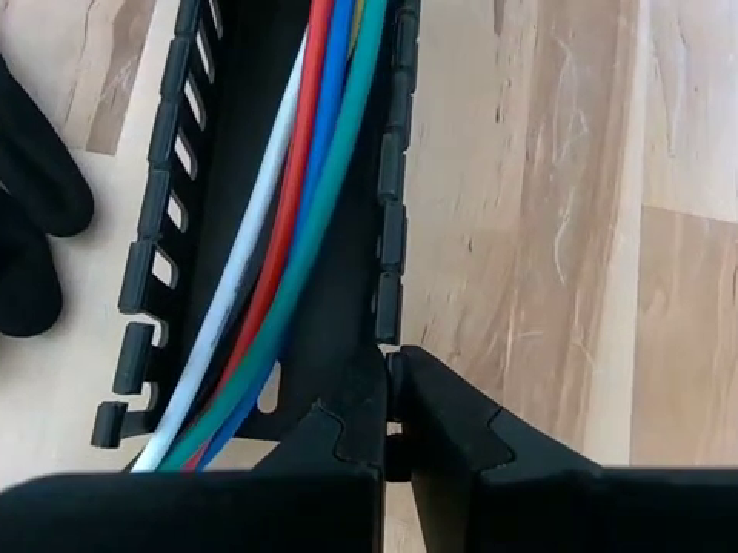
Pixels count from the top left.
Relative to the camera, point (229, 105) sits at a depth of 15.3 cm.
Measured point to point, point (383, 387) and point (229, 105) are 11.2 cm apart.
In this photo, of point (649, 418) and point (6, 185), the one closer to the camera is point (6, 185).
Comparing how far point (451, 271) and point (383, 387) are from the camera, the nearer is point (383, 387).
